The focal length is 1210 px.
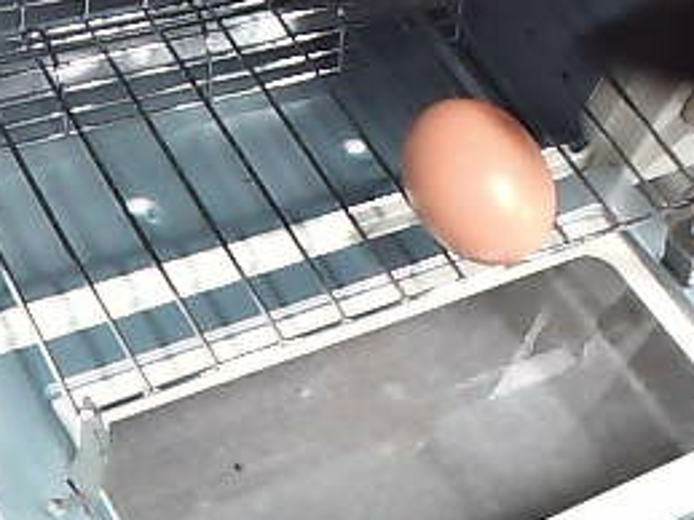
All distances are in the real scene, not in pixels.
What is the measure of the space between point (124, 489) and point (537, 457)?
0.518ft

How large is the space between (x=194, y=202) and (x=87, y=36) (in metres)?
0.09

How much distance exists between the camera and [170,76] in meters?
0.52

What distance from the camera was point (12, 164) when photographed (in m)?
0.47

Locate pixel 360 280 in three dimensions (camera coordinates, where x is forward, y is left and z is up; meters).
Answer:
(0.456, -0.005, -0.008)

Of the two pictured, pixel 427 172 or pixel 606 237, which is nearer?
pixel 427 172

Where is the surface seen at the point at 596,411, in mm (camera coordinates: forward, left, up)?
(484, -98, -60)

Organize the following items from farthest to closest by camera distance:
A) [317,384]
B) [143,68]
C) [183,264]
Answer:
[143,68] → [317,384] → [183,264]

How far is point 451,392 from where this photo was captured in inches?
18.55

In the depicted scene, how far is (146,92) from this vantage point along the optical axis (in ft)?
1.68

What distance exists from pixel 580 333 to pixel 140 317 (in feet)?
0.64

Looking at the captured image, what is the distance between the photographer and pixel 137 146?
0.49 metres

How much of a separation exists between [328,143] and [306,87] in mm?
33

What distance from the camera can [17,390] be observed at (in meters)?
0.38

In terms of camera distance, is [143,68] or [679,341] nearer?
[679,341]

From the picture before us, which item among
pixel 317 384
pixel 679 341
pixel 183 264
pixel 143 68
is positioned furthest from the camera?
pixel 143 68

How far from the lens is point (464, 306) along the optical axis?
1.646ft

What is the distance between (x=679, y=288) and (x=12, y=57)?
0.939 feet

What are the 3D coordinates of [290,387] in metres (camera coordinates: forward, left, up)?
(0.453, 0.021, -0.048)

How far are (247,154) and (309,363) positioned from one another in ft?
0.32

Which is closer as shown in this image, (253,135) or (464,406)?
(464,406)

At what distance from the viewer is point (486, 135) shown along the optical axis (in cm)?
42.2

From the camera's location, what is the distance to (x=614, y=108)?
0.49m
